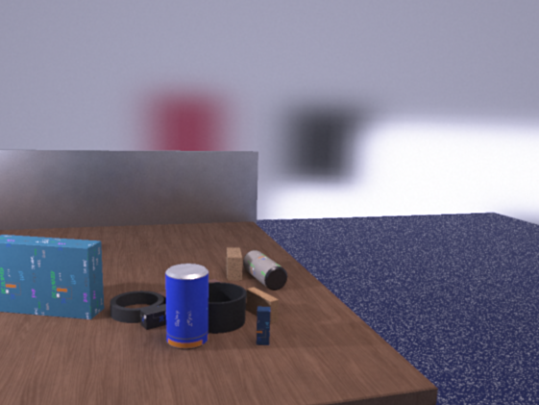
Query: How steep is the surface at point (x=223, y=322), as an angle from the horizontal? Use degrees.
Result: 89 deg.
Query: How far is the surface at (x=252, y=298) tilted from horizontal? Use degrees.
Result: 89 deg.
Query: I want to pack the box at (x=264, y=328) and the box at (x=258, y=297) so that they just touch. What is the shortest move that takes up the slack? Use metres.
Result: 0.064 m.
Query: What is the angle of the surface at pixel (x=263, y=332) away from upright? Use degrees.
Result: 0 deg.
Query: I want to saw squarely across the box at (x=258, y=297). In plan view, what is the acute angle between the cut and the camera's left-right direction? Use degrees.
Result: 38 deg.
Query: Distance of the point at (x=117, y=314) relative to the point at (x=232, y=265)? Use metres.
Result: 0.293 m.
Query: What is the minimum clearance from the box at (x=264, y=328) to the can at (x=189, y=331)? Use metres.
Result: 0.079 m.
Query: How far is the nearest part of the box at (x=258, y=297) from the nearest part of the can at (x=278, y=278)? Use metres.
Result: 0.090 m.
